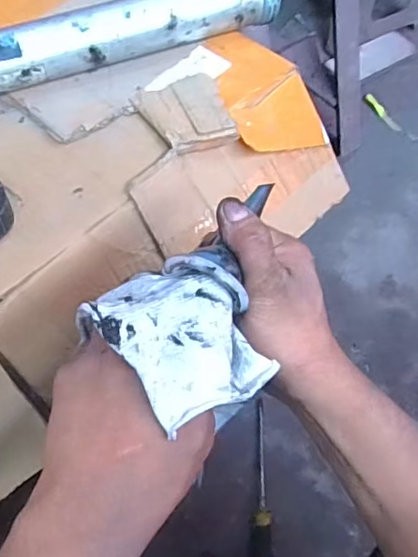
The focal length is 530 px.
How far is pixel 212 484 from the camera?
26.36 inches

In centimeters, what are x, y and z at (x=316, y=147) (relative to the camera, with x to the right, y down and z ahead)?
(10.9, -13.5, 56.8)

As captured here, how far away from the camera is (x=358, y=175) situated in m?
0.953

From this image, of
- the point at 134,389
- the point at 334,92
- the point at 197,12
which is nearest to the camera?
the point at 134,389

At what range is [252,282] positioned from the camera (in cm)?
29.9

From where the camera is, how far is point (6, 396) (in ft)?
1.339

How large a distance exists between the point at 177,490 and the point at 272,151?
1.226 ft

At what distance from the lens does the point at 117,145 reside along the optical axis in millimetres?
496

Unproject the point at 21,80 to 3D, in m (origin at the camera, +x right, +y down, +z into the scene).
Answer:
(-0.180, -0.188, 0.495)

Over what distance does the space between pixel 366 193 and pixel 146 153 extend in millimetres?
554

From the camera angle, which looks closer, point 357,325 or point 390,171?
point 357,325

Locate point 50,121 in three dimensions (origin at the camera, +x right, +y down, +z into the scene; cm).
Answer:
(-15.4, -15.1, 50.2)

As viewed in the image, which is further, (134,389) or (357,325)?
(357,325)

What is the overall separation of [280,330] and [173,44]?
365mm

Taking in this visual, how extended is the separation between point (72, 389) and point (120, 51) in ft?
1.232

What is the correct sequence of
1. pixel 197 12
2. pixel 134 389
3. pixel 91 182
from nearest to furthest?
1. pixel 134 389
2. pixel 91 182
3. pixel 197 12

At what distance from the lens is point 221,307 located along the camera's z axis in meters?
0.284

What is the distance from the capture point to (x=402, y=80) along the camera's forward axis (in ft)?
3.529

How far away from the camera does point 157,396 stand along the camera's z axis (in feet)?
0.814

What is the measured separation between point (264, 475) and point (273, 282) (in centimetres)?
46.5

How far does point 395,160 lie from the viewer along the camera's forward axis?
98.5 centimetres

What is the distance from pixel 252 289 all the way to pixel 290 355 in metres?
0.043

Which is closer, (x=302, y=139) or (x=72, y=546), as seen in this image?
(x=72, y=546)
